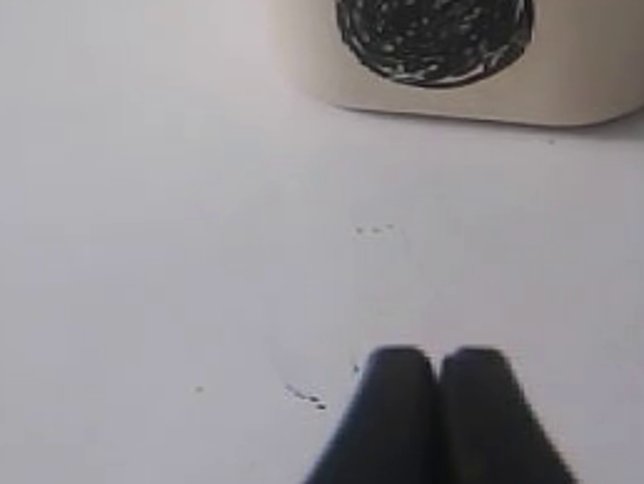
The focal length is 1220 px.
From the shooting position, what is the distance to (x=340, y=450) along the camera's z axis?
98 mm

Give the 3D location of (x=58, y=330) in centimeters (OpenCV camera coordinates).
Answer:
(-7.6, 2.5, 37.3)

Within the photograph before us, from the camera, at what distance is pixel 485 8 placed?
394 mm

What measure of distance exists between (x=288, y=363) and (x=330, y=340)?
1.4 centimetres

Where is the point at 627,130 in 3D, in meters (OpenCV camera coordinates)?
(0.109, -0.039, 0.430)

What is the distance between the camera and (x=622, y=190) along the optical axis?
404 millimetres

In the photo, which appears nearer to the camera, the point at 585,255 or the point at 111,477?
the point at 111,477

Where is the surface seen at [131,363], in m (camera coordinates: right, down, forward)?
(-0.054, 0.034, 0.360)

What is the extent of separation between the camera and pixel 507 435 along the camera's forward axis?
0.099 metres

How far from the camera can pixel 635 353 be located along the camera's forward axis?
348 mm

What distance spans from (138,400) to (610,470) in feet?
0.420

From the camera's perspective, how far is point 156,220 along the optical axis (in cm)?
40.9

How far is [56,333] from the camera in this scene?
1.220ft

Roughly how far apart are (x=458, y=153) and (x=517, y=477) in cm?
34.0

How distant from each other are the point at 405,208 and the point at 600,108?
0.261 feet

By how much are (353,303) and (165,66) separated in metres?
0.158

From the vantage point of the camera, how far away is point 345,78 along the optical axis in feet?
1.420

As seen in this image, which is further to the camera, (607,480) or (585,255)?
(585,255)

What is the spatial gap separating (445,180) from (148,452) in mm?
140

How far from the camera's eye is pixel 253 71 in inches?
18.72
